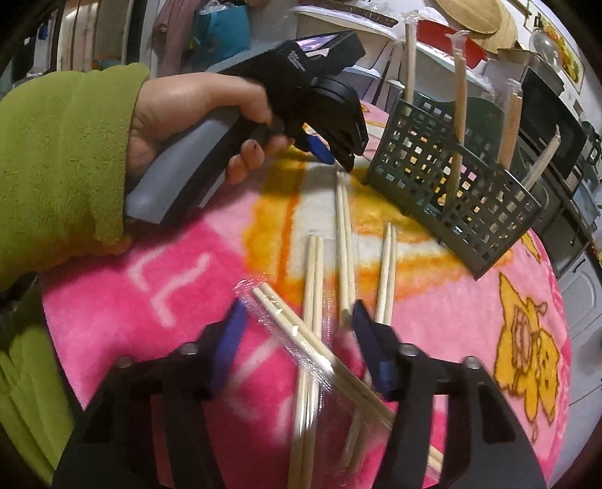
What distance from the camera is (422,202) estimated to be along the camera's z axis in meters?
0.211

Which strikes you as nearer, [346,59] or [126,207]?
[126,207]

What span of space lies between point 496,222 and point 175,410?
25.6 cm

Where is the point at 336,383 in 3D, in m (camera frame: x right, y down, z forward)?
(0.018, 0.065, 0.096)

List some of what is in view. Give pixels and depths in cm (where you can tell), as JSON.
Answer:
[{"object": "dark green perforated caddy", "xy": [451, 187], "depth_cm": 18.0}, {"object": "green sleeve", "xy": [56, 150]}]

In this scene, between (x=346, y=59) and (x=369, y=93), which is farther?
(x=369, y=93)

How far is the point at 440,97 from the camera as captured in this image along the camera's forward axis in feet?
1.706

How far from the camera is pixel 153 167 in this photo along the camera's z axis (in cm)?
9.8

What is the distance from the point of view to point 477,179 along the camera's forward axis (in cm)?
15.5

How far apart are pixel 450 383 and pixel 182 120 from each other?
0.531 feet

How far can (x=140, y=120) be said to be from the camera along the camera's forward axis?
3.10 inches

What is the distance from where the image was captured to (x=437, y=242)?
209 millimetres

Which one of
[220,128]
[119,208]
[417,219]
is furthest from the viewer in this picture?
[417,219]

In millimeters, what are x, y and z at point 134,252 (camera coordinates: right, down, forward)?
(-109, 4, 125)

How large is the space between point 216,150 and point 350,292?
0.117 metres

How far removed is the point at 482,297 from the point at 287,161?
0.252 m

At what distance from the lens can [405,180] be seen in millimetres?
212

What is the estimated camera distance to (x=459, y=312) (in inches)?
6.08
